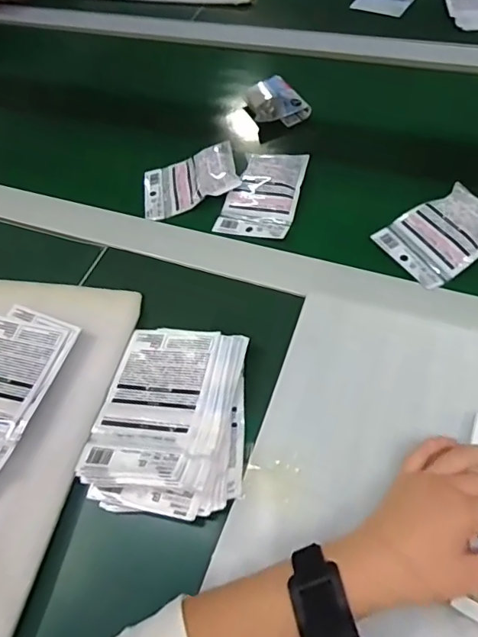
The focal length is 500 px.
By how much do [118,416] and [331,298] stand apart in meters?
0.228

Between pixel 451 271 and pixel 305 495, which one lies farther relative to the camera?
pixel 451 271

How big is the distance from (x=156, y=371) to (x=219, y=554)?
165 millimetres

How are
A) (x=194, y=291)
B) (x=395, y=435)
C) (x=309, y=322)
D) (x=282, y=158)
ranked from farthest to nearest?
(x=282, y=158) → (x=194, y=291) → (x=309, y=322) → (x=395, y=435)

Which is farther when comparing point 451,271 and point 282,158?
point 282,158

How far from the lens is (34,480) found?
493mm

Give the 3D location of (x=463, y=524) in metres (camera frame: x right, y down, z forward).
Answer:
(0.152, 0.135, 0.357)

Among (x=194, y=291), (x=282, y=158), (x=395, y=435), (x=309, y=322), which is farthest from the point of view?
(x=282, y=158)

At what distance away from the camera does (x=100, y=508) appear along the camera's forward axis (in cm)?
47.7

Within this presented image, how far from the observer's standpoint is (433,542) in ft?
1.166

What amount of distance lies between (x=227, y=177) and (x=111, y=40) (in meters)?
0.305

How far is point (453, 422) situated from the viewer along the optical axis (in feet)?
1.463

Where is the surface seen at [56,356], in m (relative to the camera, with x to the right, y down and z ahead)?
(-0.180, 0.033, 0.535)

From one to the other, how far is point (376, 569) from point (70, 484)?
270 mm

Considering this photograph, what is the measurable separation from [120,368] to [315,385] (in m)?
0.193

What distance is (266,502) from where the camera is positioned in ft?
1.483

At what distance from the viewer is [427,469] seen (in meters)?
0.408

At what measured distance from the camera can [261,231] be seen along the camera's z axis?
0.601 meters

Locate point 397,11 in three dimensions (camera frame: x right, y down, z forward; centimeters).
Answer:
(27.3, -52.8, 76.5)

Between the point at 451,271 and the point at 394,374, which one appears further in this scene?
the point at 451,271

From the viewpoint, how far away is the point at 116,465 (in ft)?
1.532

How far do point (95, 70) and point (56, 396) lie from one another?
472 millimetres

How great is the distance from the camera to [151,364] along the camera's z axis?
0.518m
